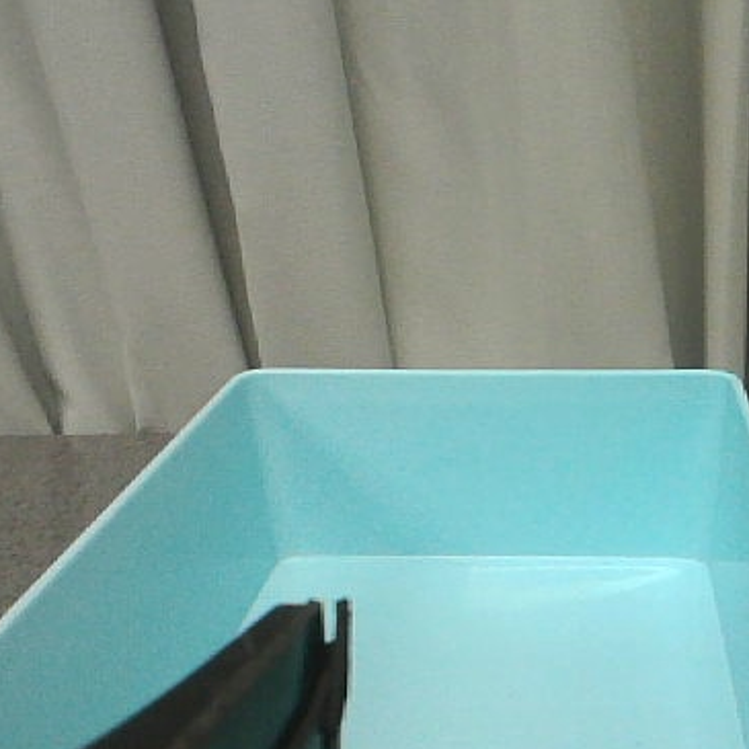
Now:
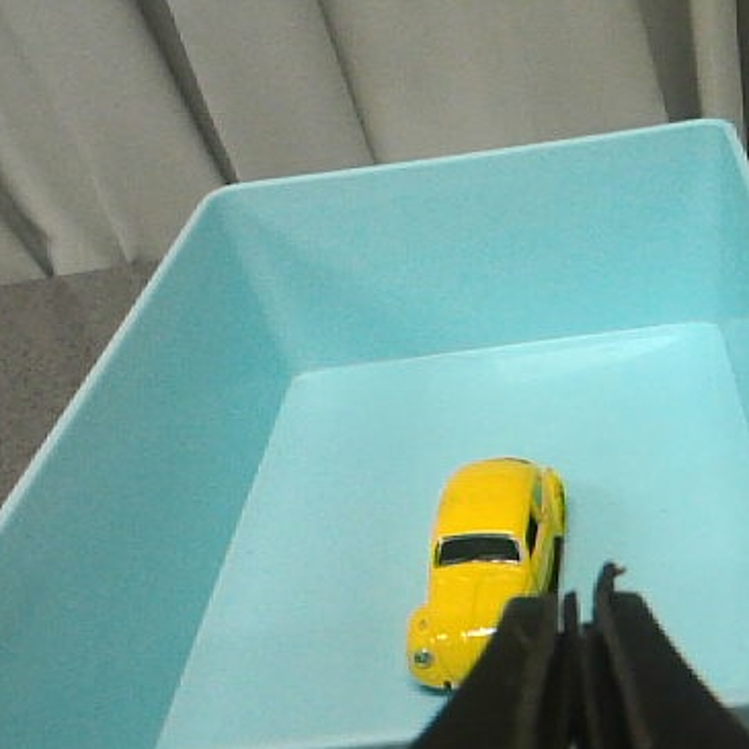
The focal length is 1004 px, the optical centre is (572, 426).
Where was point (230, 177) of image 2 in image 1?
[255, 362]
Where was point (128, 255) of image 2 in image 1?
[139, 423]
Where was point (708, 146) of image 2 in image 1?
[715, 396]
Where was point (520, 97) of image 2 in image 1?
[540, 329]
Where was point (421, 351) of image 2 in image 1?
[412, 552]
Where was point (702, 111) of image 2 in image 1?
[708, 362]
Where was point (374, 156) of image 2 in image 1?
[394, 364]
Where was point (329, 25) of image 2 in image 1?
[375, 243]
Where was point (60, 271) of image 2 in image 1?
[68, 431]
